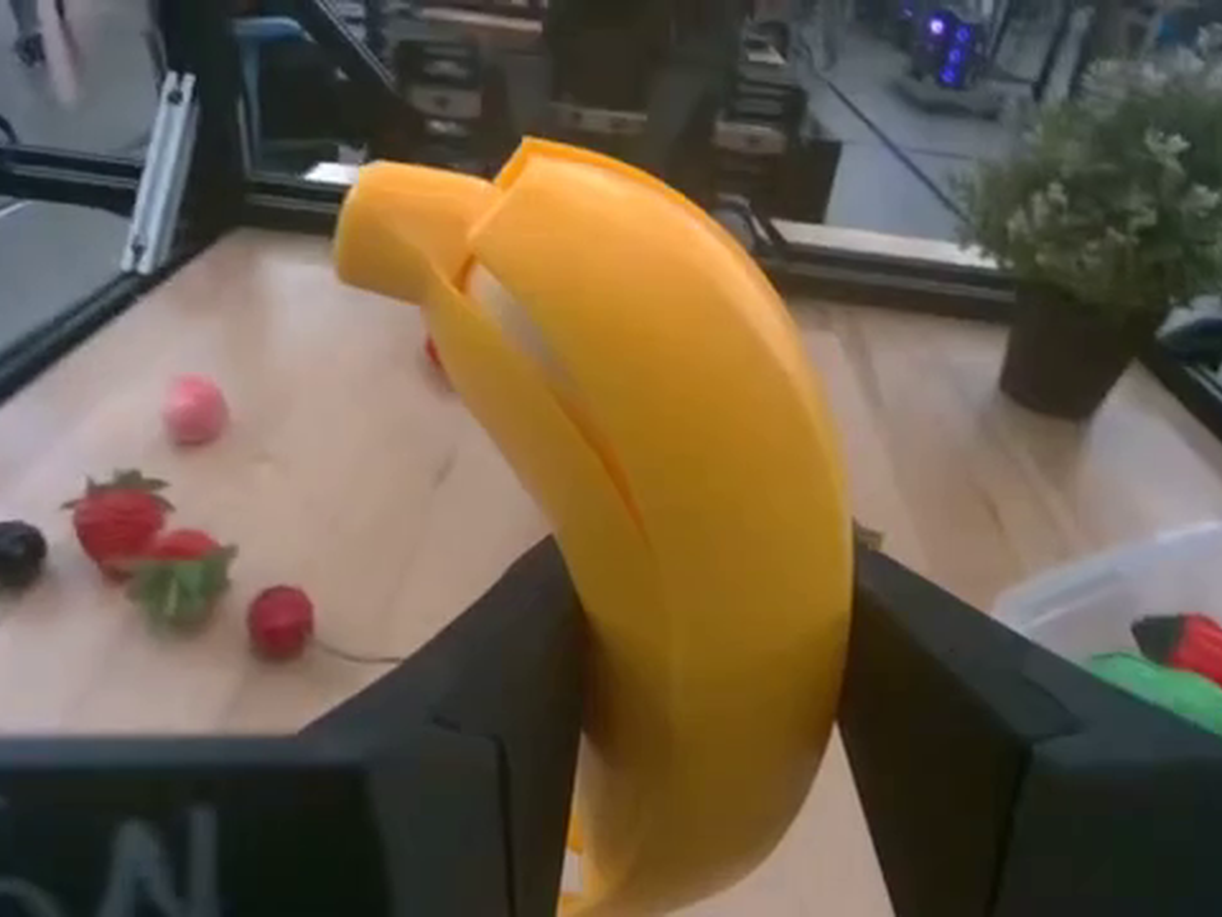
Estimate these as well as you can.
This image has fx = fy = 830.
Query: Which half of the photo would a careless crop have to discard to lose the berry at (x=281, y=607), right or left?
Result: Left.
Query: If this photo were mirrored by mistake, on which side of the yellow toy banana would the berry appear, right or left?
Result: Right.
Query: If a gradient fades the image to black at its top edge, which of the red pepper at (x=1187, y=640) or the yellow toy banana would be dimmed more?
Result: The yellow toy banana.
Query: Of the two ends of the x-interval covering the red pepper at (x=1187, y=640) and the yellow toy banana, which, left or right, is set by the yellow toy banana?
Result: Left.
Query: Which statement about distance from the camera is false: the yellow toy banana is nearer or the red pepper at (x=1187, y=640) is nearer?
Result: The red pepper is nearer.
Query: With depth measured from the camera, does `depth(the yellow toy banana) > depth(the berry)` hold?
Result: No.
